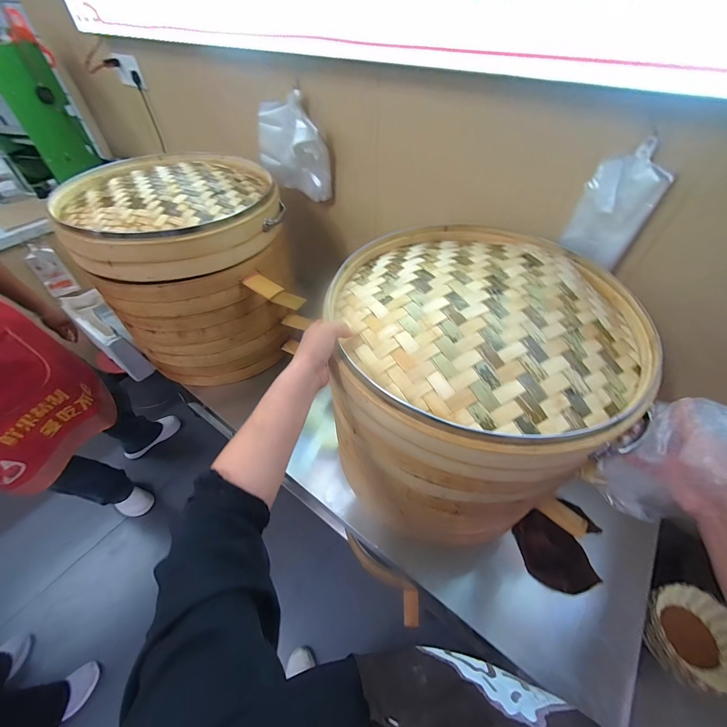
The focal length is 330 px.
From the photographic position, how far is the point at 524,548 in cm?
70.7

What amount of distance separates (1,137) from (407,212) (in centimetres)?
191.6

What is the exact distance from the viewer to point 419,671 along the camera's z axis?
10.56 inches

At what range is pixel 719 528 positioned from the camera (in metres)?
0.34

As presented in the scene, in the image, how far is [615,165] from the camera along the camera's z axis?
0.53m

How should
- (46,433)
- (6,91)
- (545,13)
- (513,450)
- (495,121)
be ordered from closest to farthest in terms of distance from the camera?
(513,450)
(545,13)
(495,121)
(46,433)
(6,91)

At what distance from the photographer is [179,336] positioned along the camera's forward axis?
33.13 inches

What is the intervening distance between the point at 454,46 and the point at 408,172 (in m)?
0.27

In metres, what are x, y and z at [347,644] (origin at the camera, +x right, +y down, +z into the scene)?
(-0.058, 1.038, 1.208)

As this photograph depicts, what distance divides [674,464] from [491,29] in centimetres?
65.2

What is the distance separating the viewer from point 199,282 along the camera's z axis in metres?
0.76

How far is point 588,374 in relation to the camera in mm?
443

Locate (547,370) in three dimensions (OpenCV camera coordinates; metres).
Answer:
(0.246, 0.010, 0.437)

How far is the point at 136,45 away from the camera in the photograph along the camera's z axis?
44.16 inches

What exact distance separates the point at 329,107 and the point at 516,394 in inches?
31.82

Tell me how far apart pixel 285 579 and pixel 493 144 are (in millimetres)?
1459

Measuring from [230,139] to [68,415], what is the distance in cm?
110.0

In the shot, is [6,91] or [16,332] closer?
[16,332]

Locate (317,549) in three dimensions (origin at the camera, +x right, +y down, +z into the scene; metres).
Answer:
(-0.184, 0.745, 1.311)

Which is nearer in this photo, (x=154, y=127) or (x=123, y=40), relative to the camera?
(x=123, y=40)

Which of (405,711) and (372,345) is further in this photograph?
(372,345)

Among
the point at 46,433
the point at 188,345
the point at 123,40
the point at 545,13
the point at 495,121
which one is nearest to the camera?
the point at 545,13

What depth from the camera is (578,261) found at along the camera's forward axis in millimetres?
632
